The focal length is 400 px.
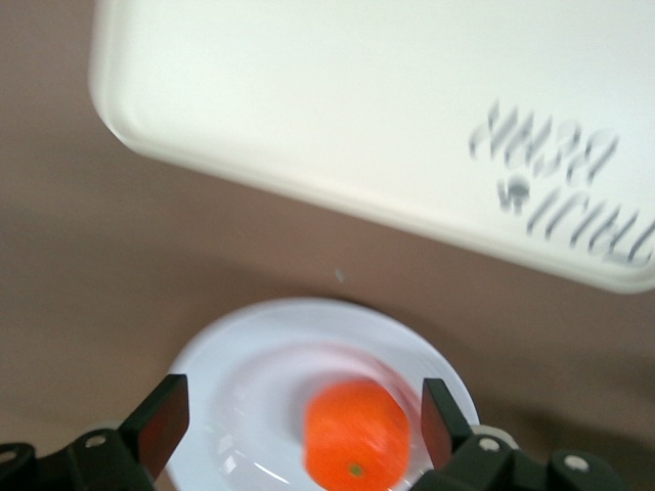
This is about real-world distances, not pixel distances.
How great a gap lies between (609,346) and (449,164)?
165mm

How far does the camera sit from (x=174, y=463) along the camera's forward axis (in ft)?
0.946

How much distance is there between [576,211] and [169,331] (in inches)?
11.52

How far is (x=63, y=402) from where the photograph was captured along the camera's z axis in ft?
1.059

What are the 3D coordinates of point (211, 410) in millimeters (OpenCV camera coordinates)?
(-86, 116, 285)

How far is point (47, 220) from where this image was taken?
28.5 cm

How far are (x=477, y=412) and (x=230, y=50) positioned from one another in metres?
0.297

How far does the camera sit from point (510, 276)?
10.26 inches

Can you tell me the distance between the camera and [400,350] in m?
0.252

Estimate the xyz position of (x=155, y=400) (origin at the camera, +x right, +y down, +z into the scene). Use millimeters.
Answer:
(-57, 49, 127)

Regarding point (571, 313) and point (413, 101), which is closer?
point (413, 101)

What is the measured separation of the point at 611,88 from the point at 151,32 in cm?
27.7

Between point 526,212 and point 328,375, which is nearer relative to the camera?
point 526,212

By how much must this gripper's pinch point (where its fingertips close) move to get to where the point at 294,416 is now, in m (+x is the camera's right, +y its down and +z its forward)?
(-0.017, 0.063, 0.132)

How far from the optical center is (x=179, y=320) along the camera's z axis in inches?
11.58

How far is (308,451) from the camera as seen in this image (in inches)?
9.83

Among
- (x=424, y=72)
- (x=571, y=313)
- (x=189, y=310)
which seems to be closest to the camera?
(x=424, y=72)

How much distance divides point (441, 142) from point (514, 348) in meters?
0.149

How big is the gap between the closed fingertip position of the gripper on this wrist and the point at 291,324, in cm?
9.6

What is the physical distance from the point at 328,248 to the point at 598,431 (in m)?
0.233

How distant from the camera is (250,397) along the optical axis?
0.952ft

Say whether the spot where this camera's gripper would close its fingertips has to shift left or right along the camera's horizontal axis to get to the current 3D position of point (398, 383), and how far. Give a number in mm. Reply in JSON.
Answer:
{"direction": "right", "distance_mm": 56}

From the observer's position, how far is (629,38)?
0.724 feet

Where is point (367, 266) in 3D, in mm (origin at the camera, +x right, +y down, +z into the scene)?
(25, 11, 269)

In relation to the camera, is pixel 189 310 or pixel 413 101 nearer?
pixel 413 101

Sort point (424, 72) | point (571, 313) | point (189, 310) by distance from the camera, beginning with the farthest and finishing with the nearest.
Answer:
1. point (189, 310)
2. point (571, 313)
3. point (424, 72)

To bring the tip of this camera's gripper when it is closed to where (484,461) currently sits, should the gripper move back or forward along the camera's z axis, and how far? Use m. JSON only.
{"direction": "back", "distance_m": 0.066}
